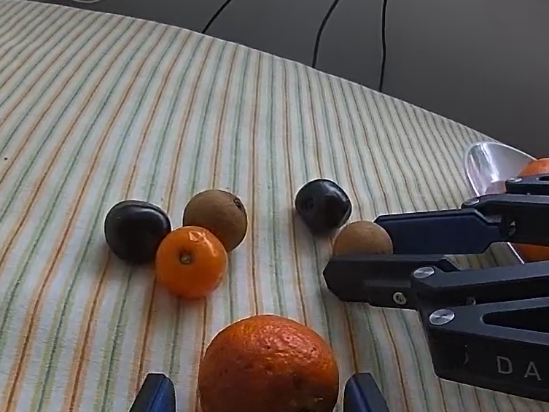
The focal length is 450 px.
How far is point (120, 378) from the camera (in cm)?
13.0
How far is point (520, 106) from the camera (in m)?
0.500
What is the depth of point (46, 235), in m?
0.155
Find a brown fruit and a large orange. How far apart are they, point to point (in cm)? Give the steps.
Brown fruit: pixel (361, 239), depth ≈ 17.9 cm
Large orange: pixel (267, 383), depth ≈ 10.6 cm
Difference across the image ≈ 5.6 cm
Depth difference = 17.9 - 10.6 = 7.3 cm
Total distance = sqrt(difference across the image^2 + depth difference^2) = sqrt(5.6^2 + 7.3^2) = 9.2 cm
